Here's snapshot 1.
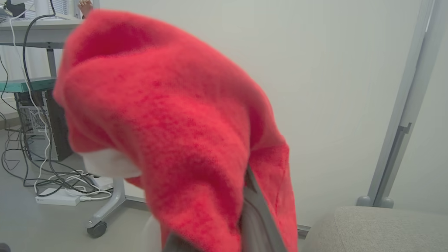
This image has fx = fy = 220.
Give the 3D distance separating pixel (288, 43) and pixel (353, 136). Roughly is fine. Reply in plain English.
About 36 cm apart.
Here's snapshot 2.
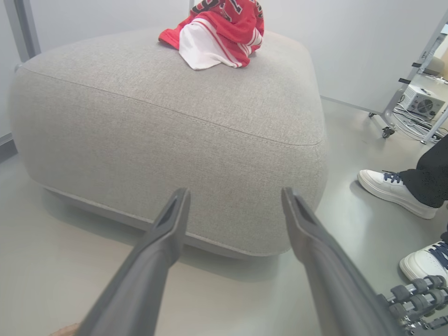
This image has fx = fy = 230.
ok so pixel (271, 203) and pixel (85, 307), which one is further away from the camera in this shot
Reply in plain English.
Pixel (85, 307) is deeper.
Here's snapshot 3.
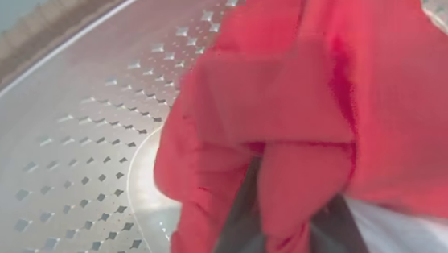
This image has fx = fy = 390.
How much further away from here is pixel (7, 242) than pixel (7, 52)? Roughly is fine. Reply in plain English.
I'd say 3 cm.
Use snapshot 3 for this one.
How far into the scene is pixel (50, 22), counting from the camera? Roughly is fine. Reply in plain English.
17 cm or so.
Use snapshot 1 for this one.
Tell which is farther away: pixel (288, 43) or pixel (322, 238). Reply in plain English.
It's pixel (288, 43).
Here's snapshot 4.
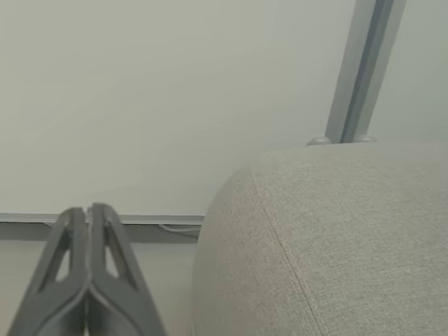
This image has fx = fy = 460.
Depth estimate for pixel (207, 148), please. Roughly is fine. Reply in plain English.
About 85 cm.
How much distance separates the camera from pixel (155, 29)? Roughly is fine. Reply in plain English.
Depth: 72 cm.
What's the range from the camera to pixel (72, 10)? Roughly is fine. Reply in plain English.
Depth: 68 cm.
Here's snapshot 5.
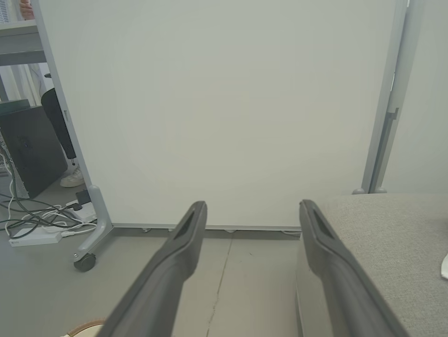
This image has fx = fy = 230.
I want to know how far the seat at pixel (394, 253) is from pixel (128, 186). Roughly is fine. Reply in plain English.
Around 84 cm.
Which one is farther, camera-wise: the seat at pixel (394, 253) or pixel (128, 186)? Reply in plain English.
Pixel (128, 186) is deeper.
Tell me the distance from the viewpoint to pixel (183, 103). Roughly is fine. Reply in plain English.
Roughly 74 cm from the viewpoint.
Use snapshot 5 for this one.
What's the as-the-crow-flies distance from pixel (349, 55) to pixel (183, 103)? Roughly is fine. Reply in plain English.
I get 50 cm.
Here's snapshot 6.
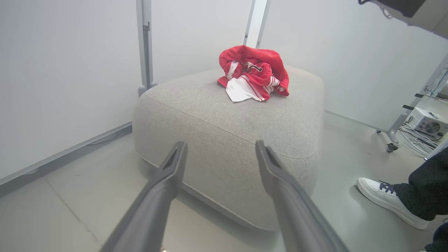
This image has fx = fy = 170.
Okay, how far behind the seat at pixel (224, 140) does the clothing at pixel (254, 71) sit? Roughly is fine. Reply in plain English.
Roughly 11 cm farther from the camera.
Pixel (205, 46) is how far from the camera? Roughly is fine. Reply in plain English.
Around 113 cm.
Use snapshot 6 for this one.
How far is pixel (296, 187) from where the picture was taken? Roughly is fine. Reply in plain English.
Somewhere near 7 cm.
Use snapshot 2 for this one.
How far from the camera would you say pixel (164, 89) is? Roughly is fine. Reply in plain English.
Its depth is about 35 cm.
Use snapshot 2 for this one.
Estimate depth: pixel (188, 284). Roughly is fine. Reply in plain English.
Depth: 47 cm.
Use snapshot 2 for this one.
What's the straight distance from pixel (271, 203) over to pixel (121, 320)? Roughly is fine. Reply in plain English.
About 30 cm.
